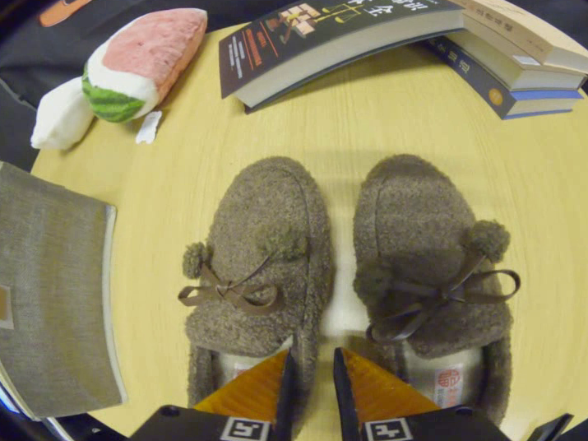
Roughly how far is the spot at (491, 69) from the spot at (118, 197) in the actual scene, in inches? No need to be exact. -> About 18 inches.
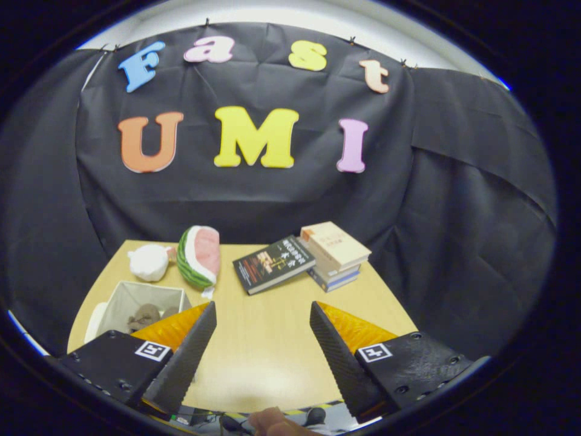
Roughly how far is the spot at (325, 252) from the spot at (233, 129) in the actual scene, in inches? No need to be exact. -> About 26 inches.
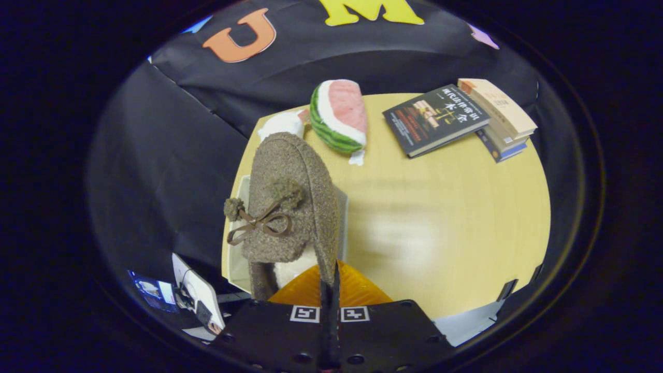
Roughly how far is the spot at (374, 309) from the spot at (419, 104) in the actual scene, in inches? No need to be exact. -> About 20 inches.
